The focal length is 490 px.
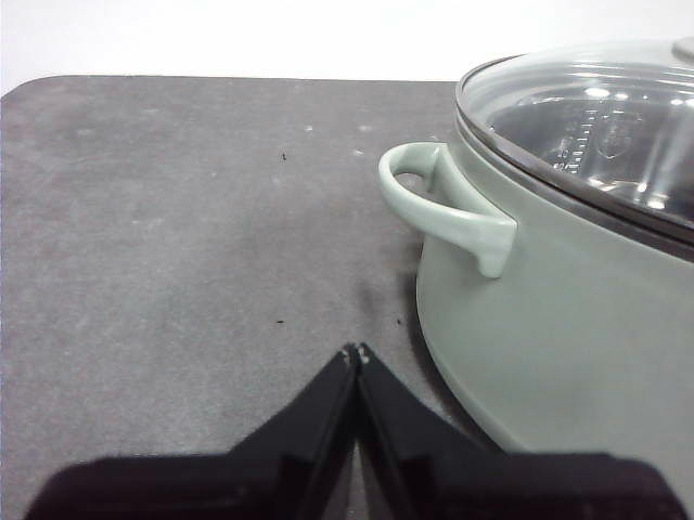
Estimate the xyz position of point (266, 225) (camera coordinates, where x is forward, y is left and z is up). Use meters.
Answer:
(0.386, 0.070, 0.027)

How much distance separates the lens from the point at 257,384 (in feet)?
0.853

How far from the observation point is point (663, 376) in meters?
0.152

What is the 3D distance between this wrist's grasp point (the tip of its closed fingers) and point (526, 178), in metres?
0.086

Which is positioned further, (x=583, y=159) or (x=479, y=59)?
(x=479, y=59)

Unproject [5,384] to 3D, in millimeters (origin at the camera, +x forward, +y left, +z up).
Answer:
(253, 179, -63)

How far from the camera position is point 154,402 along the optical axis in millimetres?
248

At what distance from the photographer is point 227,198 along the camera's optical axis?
0.419 m

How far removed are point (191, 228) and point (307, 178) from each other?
12.3cm

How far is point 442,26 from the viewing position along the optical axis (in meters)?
0.706

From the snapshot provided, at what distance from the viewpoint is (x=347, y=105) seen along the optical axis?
62.3 centimetres

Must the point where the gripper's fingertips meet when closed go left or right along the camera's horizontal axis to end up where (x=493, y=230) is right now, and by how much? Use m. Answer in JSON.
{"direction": "right", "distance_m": 0.049}

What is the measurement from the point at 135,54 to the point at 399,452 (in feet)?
2.465

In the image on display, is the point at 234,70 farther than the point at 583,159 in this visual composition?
Yes

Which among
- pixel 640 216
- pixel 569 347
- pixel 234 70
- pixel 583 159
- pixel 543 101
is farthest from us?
pixel 234 70

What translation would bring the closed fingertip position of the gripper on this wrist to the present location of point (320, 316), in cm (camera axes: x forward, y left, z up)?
(17.1, 2.1, -0.8)

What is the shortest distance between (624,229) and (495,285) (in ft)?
0.189

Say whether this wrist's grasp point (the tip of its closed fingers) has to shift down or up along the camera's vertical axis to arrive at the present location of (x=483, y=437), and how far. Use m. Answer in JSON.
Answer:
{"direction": "down", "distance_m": 0.058}

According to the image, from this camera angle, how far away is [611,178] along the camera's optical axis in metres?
0.320

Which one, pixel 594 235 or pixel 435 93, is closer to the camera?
pixel 594 235

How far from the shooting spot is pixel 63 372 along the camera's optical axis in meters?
0.260

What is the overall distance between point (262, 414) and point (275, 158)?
0.302 metres

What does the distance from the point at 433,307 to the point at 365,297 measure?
0.252 ft

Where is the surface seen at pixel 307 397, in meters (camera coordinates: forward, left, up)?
(0.099, 0.010, -0.027)

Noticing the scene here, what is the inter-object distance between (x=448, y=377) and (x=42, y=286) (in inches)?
10.18

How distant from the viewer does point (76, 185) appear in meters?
0.427

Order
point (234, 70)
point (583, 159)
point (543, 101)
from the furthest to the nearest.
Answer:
1. point (234, 70)
2. point (583, 159)
3. point (543, 101)
